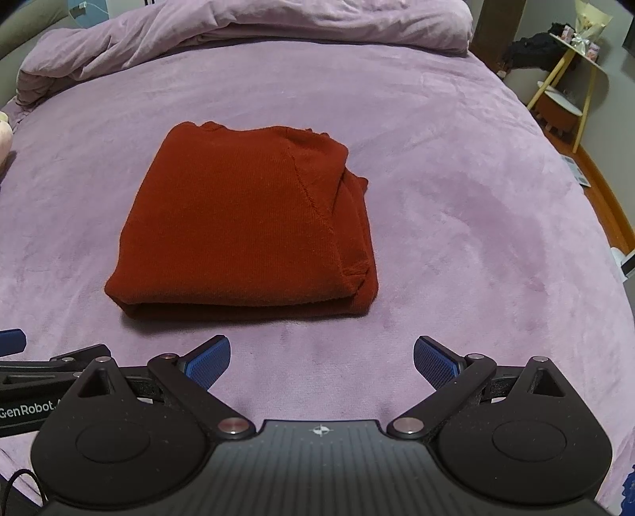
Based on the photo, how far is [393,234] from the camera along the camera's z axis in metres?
0.295

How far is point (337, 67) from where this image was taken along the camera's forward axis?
1.674 feet

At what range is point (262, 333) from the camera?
0.234m

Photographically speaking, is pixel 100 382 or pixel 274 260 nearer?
pixel 100 382

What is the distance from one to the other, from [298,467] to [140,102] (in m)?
0.661

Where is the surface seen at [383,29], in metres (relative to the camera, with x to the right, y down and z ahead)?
(0.164, -0.643, 0.586)

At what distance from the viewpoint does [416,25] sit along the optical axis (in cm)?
57.0

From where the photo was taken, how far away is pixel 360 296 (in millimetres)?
241

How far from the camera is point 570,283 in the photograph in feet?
0.838

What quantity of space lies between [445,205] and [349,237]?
0.144 metres

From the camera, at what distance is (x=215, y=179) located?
0.834 feet

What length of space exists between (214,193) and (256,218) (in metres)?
0.049

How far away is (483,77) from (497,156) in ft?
1.289

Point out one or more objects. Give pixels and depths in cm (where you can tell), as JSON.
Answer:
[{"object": "purple bed cover", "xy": [456, 190], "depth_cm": 33.2}, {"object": "red garment", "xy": [246, 226], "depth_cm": 23.6}, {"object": "bunched lilac duvet", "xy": [277, 20], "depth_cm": 56.5}, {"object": "yellow-legged side table", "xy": [587, 101]}]

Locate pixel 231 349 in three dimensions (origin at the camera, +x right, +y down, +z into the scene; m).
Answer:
(-0.073, 0.065, 0.226)

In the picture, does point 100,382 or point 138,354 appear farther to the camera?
point 138,354

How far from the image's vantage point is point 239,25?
1.911ft

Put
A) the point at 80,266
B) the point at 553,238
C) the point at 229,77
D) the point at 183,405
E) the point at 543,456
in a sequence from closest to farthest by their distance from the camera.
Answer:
the point at 543,456
the point at 183,405
the point at 80,266
the point at 553,238
the point at 229,77
